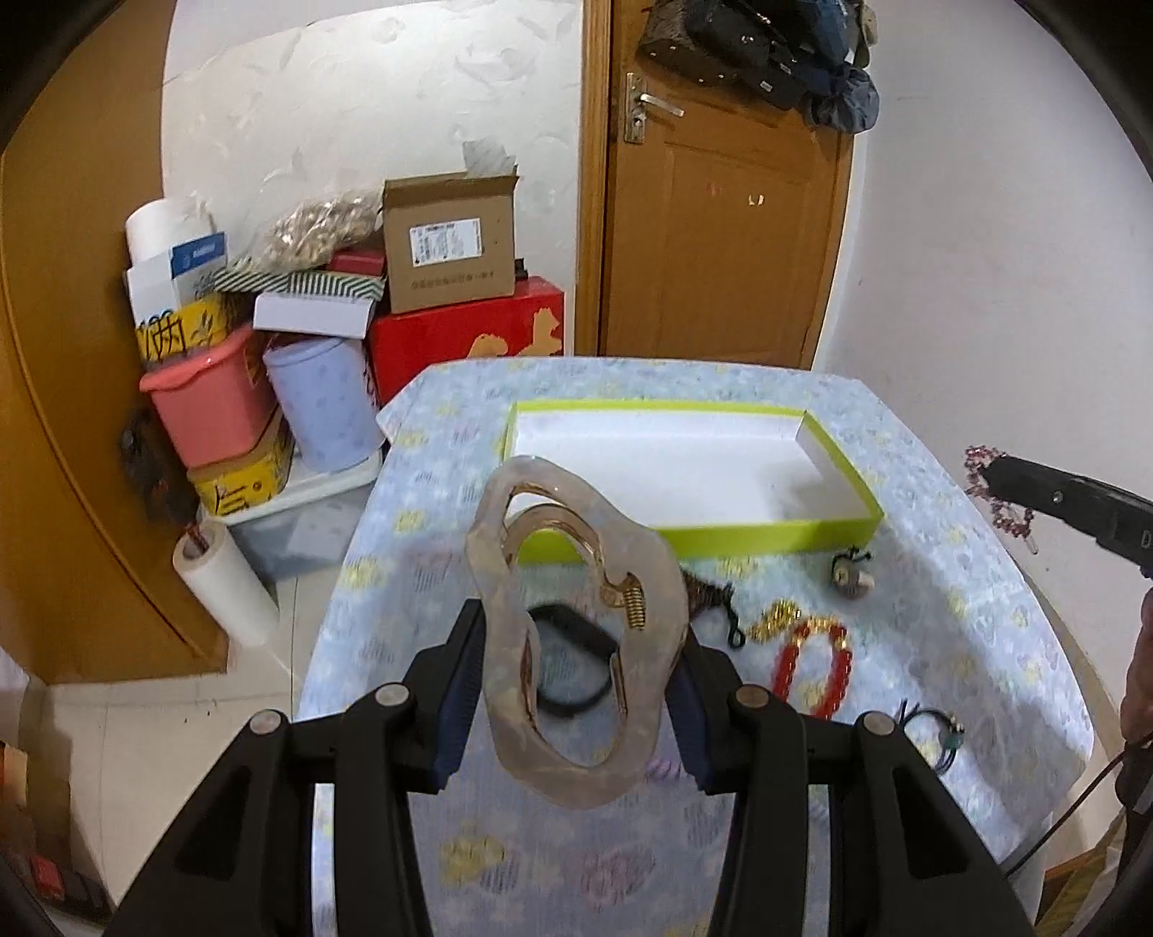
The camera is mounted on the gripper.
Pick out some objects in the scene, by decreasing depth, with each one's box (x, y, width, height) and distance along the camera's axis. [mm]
- red box: [368, 277, 196, 127], 845 mm
- brown cardboard box: [383, 172, 134, 141], 685 mm
- red box: [326, 232, 60, 46], 620 mm
- white paper roll: [172, 520, 107, 127], 609 mm
- pink plastic bucket: [140, 325, 135, 144], 565 mm
- white and green box: [504, 399, 379, 164], 344 mm
- black cord bracelet: [682, 569, 65, 81], 250 mm
- gold chain: [748, 599, 55, 44], 244 mm
- black cord bracelet: [529, 603, 90, 116], 222 mm
- red bead bracelet: [773, 616, 79, 104], 197 mm

